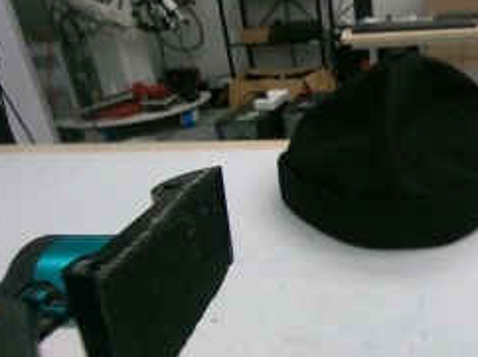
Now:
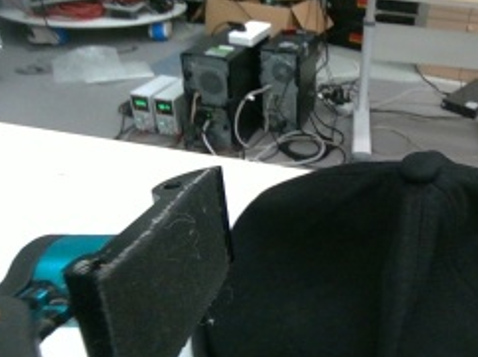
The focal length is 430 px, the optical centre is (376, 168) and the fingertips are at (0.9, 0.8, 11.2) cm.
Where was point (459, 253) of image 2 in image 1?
[430, 104]
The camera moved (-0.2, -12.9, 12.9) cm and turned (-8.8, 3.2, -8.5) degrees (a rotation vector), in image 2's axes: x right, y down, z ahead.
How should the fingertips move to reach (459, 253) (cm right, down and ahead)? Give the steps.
In image 1: (430, 104)
Lens distortion: small
With the camera's turn undone = (430, 104) rotated by (8.8, -3.2, 8.5) degrees = (421, 43)
Parallax in y = 43 - 253 = -210 px
Pixels from centre = 43 - 168 = -125 px
Depth = (focal length * move down - pixels from centre * move ahead) / parallax = (430 * (-12.9) - (-125) * 12.9) / (-210) = (-5547 - (-1612.5)) / (-210) = -3934.5 / (-210) = 18.7 cm
Right of the camera = (x - centre x) * depth / focal length = (459 - 376) * 18.7 / 430 = 3.6 cm
Down from the camera = (y - centre y) * depth / focal length = (253 - 168) * 18.7 / 430 = 3.7 cm
Offset = (right, down, depth) - fingertips = (3.6, 3.7, 18.7) - (0.9, 0.8, 11.2) = (2.7, 2.9, 7.5) cm
Between the fingers? no
